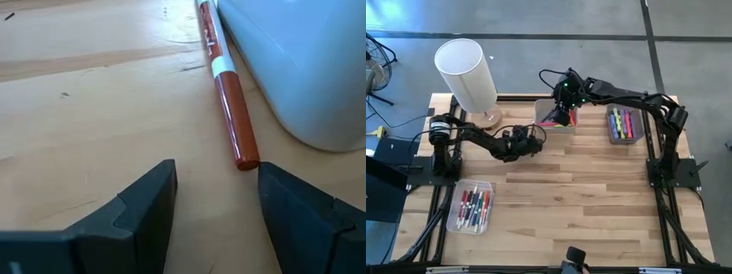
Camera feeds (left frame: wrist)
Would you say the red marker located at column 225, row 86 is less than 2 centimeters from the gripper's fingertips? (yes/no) No.
